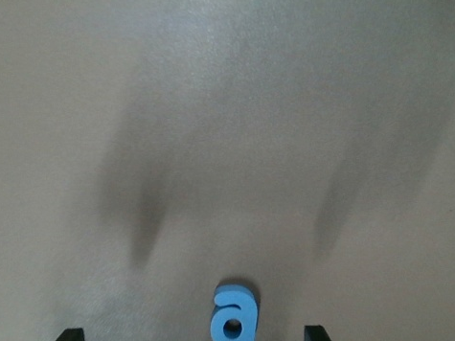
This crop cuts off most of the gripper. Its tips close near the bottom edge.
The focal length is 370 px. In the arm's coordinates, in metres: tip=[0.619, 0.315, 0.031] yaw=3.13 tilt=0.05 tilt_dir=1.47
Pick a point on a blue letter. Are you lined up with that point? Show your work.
Blue letter: at (236, 310)
Spot straight below the gripper: (199, 299)
Error right in the picture ≈ 0.019 m
Error up in the picture ≈ -0.004 m
Picture right, in the arm's axes = (cos(yaw), sin(yaw)) = (cos(3.13), sin(3.13)) = (-1.000, 0.012)
Picture up, in the arm's axes = (-sin(yaw), cos(yaw)) = (-0.012, -1.000)
Move = error right × picture right + error up × picture up = 0.019 × (-1.000, 0.012) + (-0.004) × (-0.012, -1.000) = (-0.019, 0.004) m
Goal = tip + move = (0.619, 0.315) + (-0.019, 0.004) = (0.600, 0.319) m
Length of the move = √((-0.019)² + 0.004²) = 0.019 m
Lined up (within 0.02 m)? 0.019 < 0.02, so yes
